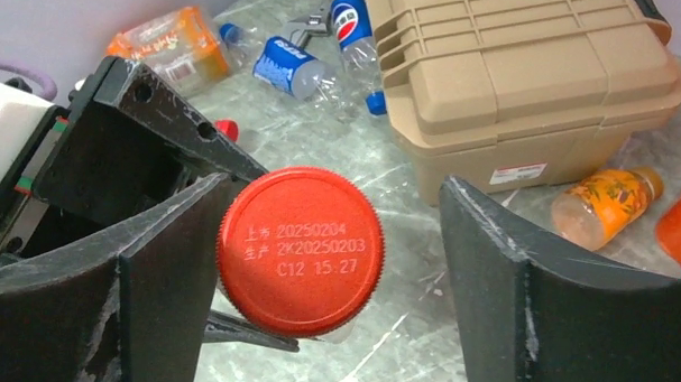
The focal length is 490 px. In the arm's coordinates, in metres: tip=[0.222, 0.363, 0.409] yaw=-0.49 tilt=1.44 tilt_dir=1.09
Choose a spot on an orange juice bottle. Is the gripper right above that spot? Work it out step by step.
Orange juice bottle: at (608, 199)
Where the gripper would land: (399, 359)
Error right in the image ≈ 0.214 m
Error up in the image ≈ 0.129 m
Image right, in the arm's axes = (cos(yaw), sin(yaw)) = (cos(-0.49), sin(-0.49)) = (0.882, -0.471)
Image up, in the arm's axes = (-sin(yaw), cos(yaw)) = (0.471, 0.882)
Move = error right · image right + error up · image up = 0.214 · (0.882, -0.471) + 0.129 · (0.471, 0.882) = (0.250, 0.013) m
Target = tip + move = (0.222, 0.363) + (0.250, 0.013) = (0.472, 0.376) m
Distance to move = √(0.250² + 0.013²) = 0.250 m
Lined up (within 0.02 m)? 0.250 ≥ 0.02, so no
